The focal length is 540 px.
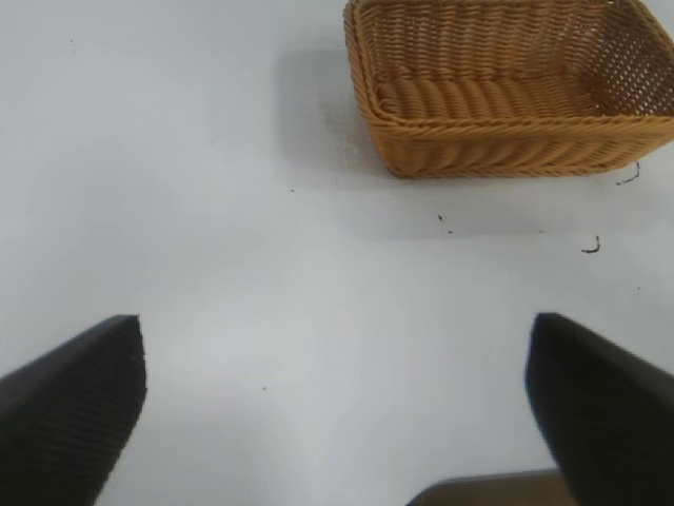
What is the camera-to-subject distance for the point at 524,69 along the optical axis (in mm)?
504

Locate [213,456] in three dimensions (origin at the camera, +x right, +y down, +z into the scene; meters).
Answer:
(-0.071, 0.119, 0.299)

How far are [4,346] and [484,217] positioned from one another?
33.2cm

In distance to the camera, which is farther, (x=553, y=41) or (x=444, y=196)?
(x=553, y=41)

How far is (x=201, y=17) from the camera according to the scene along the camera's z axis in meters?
0.541

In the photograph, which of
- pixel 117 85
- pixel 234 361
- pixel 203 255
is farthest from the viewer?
pixel 117 85

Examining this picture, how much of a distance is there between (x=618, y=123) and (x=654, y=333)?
0.461ft

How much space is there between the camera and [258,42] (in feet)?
1.721

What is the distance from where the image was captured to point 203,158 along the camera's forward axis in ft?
1.417

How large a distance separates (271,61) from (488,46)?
19.8 centimetres

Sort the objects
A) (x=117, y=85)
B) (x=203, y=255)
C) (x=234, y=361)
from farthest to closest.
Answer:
1. (x=117, y=85)
2. (x=203, y=255)
3. (x=234, y=361)

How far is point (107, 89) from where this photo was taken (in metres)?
0.473

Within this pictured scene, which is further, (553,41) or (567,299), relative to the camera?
(553,41)

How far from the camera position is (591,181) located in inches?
17.41

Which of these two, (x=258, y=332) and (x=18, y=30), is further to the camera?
(x=18, y=30)

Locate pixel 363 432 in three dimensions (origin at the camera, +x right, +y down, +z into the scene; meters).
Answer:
(0.012, 0.111, 0.313)

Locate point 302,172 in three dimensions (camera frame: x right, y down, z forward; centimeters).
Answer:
(-3.2, -5.3, 43.1)

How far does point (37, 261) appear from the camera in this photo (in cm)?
36.7

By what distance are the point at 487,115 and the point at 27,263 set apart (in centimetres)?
37.0

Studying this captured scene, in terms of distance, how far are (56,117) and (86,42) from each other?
0.328 ft

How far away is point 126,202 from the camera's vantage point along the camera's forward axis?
40.2 cm

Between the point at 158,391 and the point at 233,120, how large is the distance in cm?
23.6

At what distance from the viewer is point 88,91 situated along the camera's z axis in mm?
470
